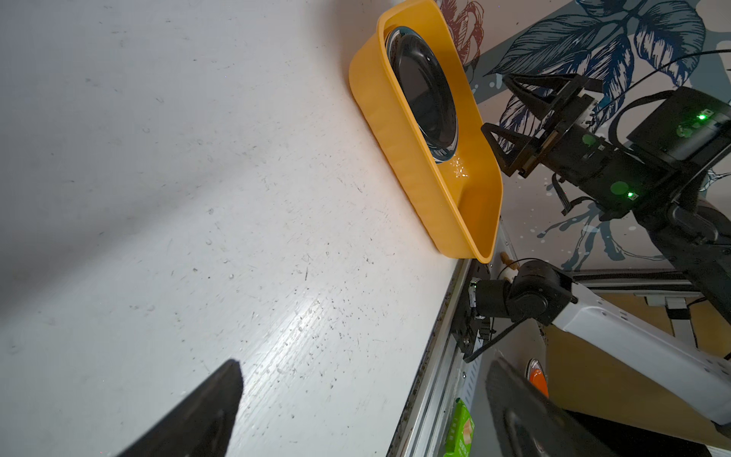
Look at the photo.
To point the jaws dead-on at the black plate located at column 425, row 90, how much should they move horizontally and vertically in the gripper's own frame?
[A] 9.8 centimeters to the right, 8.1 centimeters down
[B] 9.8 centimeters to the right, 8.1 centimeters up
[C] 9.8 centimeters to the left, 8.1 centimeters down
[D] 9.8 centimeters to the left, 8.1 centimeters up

B

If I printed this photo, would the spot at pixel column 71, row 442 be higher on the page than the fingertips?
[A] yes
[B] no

B

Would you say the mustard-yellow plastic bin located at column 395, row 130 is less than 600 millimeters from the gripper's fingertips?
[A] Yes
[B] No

A

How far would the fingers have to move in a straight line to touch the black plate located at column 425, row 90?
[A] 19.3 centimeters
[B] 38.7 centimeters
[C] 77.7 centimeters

B

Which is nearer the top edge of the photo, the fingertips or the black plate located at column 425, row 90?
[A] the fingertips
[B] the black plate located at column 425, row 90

B

